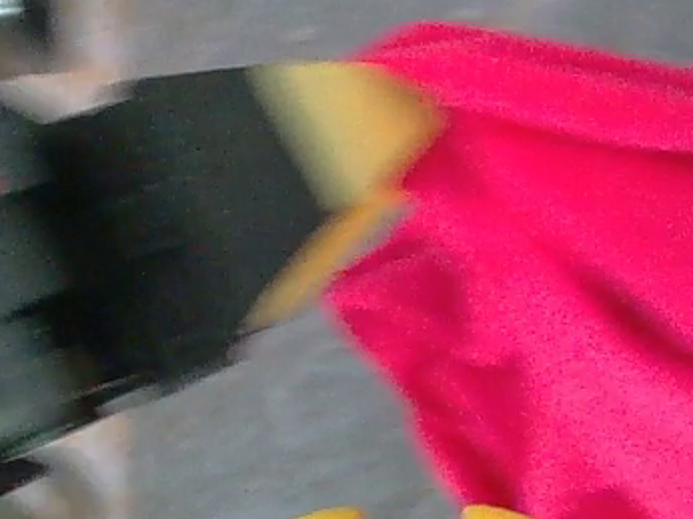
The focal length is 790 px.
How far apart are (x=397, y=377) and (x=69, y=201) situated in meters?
0.205

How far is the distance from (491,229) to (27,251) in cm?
10.8

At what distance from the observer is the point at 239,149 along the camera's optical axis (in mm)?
169

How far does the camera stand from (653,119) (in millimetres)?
165

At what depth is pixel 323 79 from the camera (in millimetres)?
172

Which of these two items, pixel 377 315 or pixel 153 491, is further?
pixel 153 491

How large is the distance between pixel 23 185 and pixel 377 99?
76 millimetres

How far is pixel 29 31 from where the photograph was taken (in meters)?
0.191

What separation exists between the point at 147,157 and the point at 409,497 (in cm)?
29.1

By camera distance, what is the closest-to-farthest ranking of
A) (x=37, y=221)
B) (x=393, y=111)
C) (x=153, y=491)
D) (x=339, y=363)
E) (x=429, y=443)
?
(x=37, y=221) < (x=393, y=111) < (x=429, y=443) < (x=339, y=363) < (x=153, y=491)

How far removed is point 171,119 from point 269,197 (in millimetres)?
27

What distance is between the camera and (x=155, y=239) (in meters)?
0.170

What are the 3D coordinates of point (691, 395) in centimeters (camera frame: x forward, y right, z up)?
(18.0, 8.2, -3.2)

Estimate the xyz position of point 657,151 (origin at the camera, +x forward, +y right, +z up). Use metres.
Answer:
(0.172, 0.071, 0.025)

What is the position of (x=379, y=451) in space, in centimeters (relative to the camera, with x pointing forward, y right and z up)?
(43.1, 1.9, -10.5)

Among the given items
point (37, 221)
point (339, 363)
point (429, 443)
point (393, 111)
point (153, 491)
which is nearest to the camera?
point (37, 221)

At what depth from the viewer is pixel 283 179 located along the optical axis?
16.8cm

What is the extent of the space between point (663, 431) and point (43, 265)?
147 millimetres

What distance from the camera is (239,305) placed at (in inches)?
6.54

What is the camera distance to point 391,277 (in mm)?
333

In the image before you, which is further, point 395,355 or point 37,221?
point 395,355

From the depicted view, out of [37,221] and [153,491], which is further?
[153,491]

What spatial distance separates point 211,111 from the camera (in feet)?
0.556
